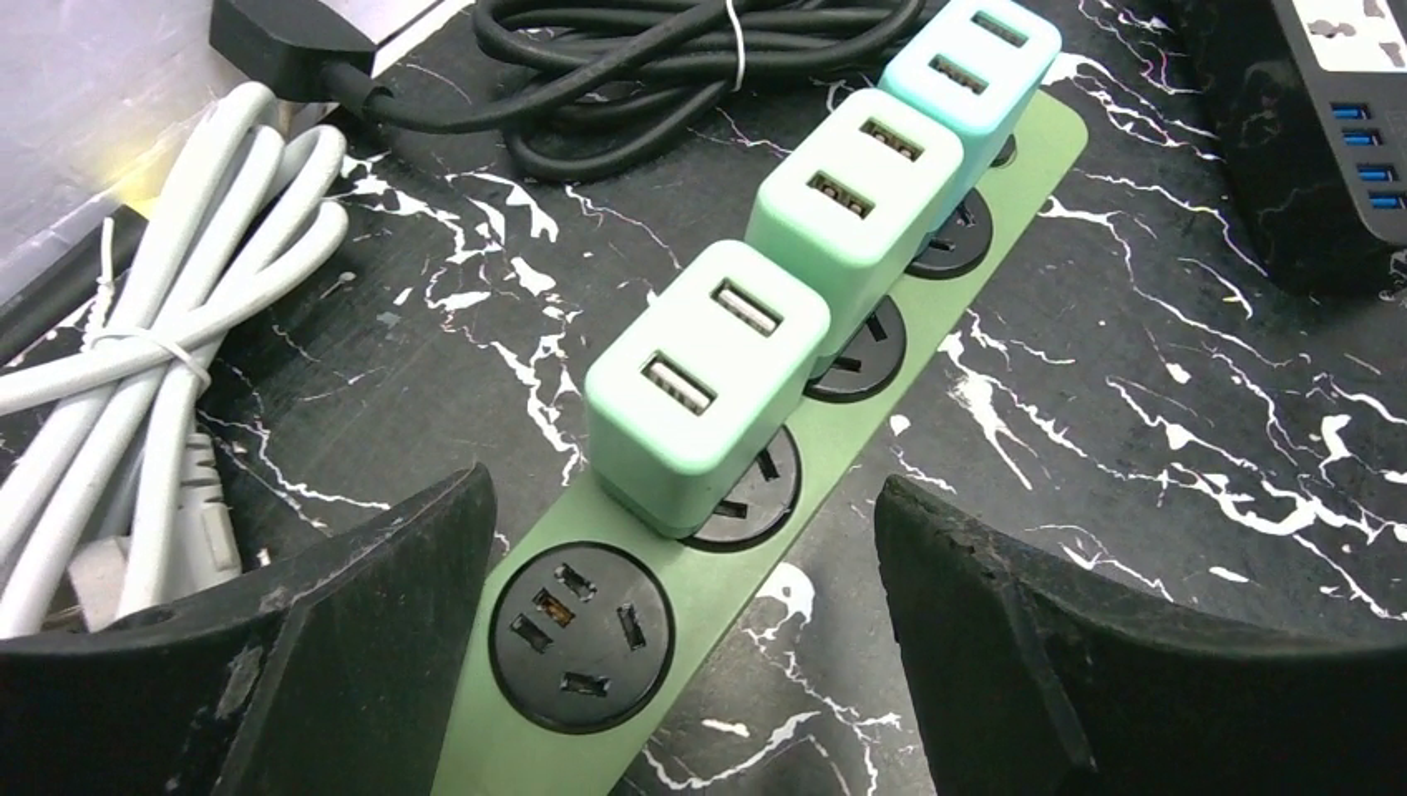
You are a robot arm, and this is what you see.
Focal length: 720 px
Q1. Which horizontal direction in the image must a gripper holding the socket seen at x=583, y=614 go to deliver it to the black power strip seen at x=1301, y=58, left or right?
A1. Right.

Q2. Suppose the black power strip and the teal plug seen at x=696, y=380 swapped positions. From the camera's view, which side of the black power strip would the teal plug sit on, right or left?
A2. Right.

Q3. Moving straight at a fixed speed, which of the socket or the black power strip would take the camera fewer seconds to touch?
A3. The socket.

